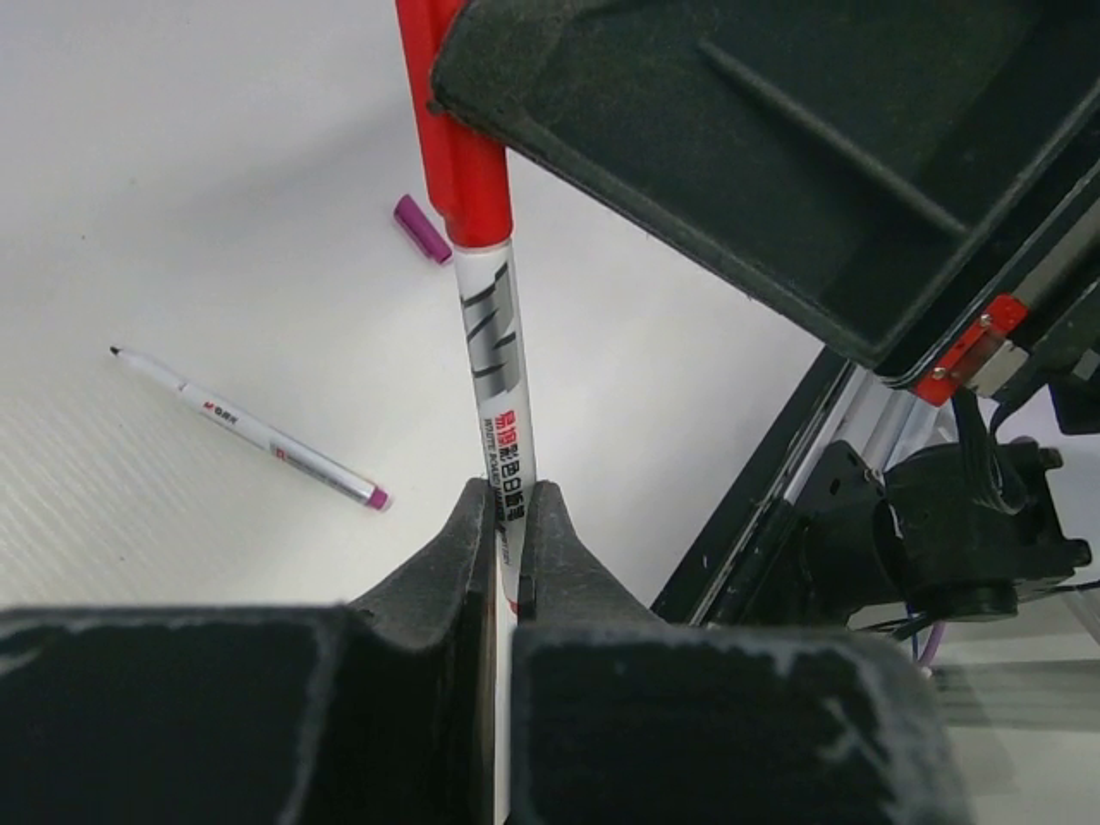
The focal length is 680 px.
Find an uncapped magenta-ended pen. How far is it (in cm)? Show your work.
Position in the image: (250, 432)
Endpoints: (110, 348), (388, 506)
Size in the image = √((388 - 110)² + (506 - 348)²) = 320 px
Physical size ≈ 13.6 cm
Depth = focal length × physical size / size in the image = 680 × 13.6 / 320 = 28.9 cm
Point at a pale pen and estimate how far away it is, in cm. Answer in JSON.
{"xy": [490, 361], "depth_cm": 11.8}
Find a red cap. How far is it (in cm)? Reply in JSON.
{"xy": [461, 164], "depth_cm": 9.6}
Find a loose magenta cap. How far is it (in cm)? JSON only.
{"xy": [421, 229], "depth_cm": 37.7}
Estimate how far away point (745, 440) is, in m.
0.46
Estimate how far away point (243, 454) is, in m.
0.30
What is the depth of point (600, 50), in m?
0.09
